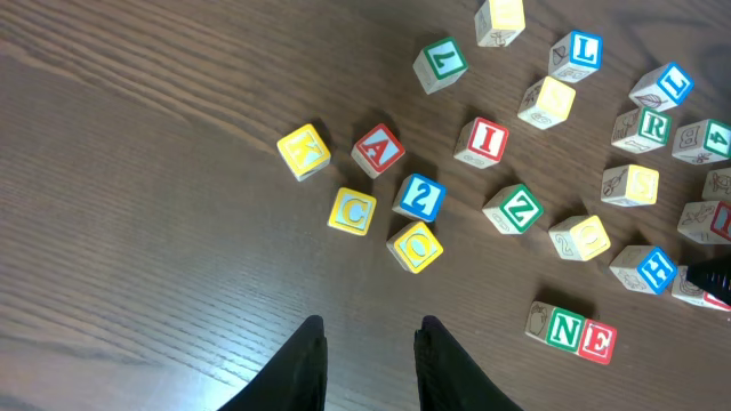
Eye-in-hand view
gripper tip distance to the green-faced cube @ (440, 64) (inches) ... 10.1
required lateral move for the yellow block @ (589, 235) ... right
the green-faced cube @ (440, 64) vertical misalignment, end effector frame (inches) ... up by 1.7
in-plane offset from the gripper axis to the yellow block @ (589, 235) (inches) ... right by 7.2, then down by 3.3
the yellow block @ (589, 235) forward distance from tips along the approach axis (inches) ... 7.6
